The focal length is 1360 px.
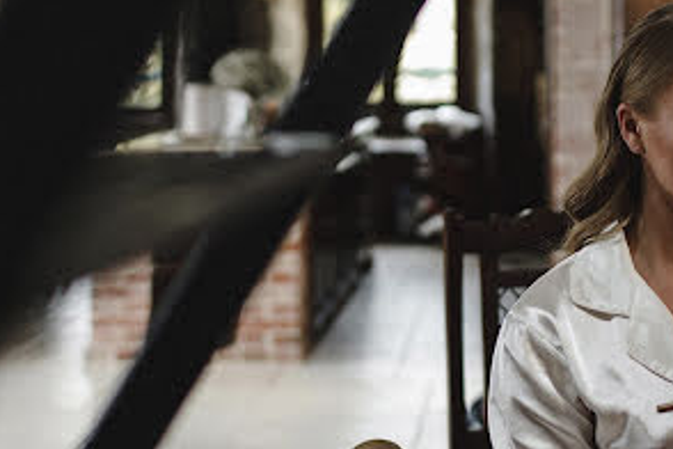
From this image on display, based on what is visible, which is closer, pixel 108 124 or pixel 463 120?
pixel 108 124

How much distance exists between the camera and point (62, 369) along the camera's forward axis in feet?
20.0

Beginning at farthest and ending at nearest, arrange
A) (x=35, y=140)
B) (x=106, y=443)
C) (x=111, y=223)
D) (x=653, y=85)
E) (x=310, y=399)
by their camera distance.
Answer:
(x=310, y=399), (x=653, y=85), (x=106, y=443), (x=111, y=223), (x=35, y=140)

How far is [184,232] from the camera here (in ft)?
1.90

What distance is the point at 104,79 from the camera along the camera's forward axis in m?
0.39

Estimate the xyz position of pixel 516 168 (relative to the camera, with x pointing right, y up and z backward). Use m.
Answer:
(1.56, 0.49, -11.73)

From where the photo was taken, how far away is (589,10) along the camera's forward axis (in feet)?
20.6

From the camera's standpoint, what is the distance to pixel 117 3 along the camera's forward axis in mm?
393

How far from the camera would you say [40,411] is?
536cm

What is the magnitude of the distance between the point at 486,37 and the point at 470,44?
0.87 feet

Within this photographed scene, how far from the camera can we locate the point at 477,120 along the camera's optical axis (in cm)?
1165

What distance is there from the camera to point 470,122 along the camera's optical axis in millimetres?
11466

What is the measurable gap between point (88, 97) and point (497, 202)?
11.3 metres

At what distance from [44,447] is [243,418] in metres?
0.82

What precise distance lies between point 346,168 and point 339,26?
7203 mm

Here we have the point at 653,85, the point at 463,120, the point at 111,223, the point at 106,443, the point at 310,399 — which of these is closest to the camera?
the point at 111,223

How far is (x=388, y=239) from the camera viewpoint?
37.4 feet

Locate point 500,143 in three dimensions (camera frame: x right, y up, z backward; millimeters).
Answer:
(1416, 702, -11716)

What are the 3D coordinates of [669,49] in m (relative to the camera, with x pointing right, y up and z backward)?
(0.36, 0.19, -1.46)

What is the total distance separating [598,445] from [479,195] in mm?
9265

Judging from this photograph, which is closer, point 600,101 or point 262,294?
point 600,101

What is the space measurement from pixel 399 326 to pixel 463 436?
466 cm

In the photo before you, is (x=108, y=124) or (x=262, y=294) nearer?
(x=108, y=124)
